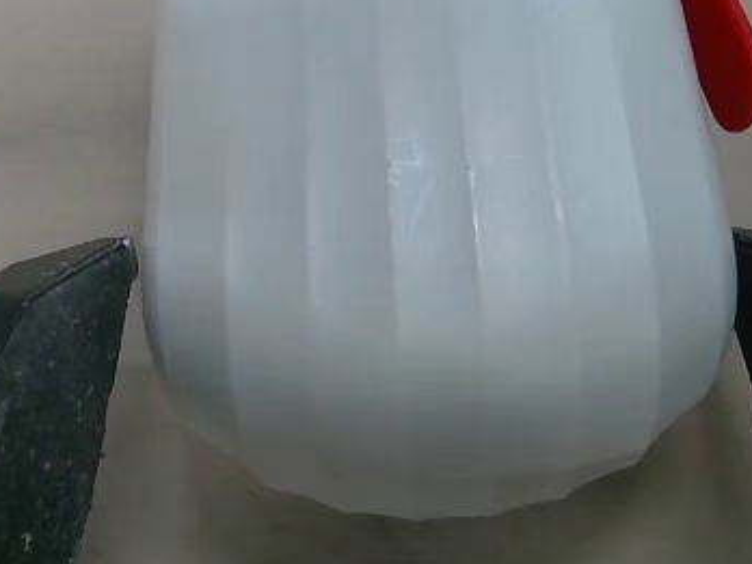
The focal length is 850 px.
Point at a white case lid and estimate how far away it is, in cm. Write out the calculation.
Pixel: (428, 186)
Edge pixels: (149, 195), (712, 155)
Span in the image = √((712 − 149)² + (195 − 155)²) = 564 px
True span ≈ 5.7 cm
Distance from the camera = focal length × true span / span in the image = 850 × 5.7 / 564 = 8.6 cm
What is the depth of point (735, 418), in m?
0.102
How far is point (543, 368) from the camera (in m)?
0.074
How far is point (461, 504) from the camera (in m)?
0.081
